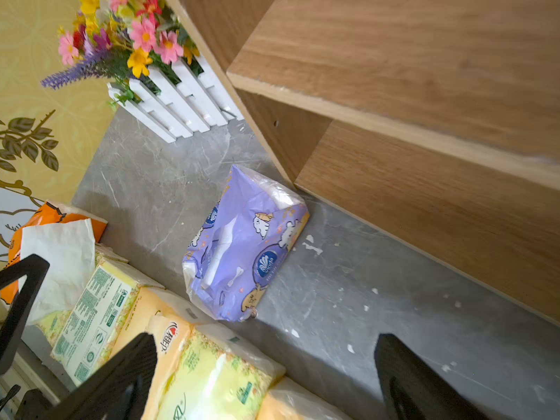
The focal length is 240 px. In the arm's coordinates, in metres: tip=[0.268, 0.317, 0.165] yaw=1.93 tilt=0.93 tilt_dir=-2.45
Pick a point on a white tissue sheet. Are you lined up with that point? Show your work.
White tissue sheet: pixel (63, 242)
Spot straight below the gripper: (329, 328)
Error right in the picture ≈ -0.340 m
Error up in the picture ≈ 0.097 m
Picture right, in the arm's axes = (cos(yaw), sin(yaw)) = (cos(1.93), sin(1.93)) = (-0.352, 0.936)
Picture up, in the arm's axes = (-sin(yaw), cos(yaw)) = (-0.936, -0.352)
Move = error right × picture right + error up × picture up = -0.340 × (-0.352, 0.936) + 0.097 × (-0.936, -0.352) = (0.029, -0.352) m
Target = tip + move = (0.268, 0.317) + (0.029, -0.352) = (0.297, -0.035) m
Length of the move = √(0.029² + (-0.352)²) = 0.353 m
Lined up (within 0.02 m)? 0.353 ≥ 0.02, so no
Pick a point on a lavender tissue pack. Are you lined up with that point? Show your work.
Lavender tissue pack: pixel (241, 245)
Spot straight below the gripper: (329, 328)
Error right in the picture ≈ -0.080 m
Error up in the picture ≈ 0.077 m
Picture right, in the arm's axes = (cos(yaw), sin(yaw)) = (cos(1.93), sin(1.93)) = (-0.352, 0.936)
Picture up, in the arm's axes = (-sin(yaw), cos(yaw)) = (-0.936, -0.352)
Move = error right × picture right + error up × picture up = -0.080 × (-0.352, 0.936) + 0.077 × (-0.936, -0.352) = (-0.044, -0.102) m
Target = tip + move = (0.268, 0.317) + (-0.044, -0.102) = (0.224, 0.215) m
Length of the move = √((-0.044)² + (-0.102)²) = 0.111 m
Lined up (within 0.02 m)? 0.111 ≥ 0.02, so no
